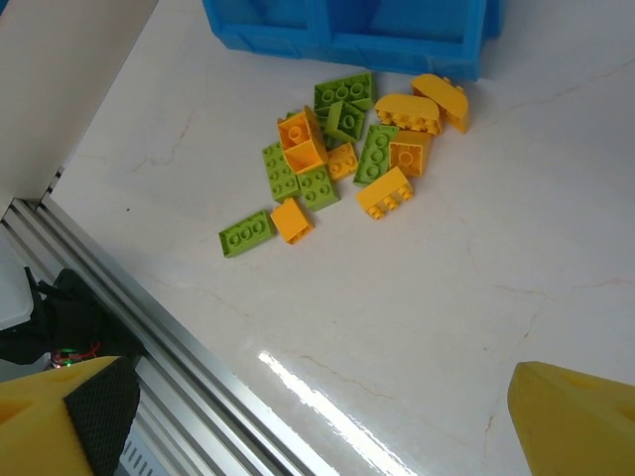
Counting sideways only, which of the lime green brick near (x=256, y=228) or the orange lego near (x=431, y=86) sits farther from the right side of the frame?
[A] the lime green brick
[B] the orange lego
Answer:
A
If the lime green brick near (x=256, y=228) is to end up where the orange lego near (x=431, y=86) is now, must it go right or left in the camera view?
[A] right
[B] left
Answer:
A
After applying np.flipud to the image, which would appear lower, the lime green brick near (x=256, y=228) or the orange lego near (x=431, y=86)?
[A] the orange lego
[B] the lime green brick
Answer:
A
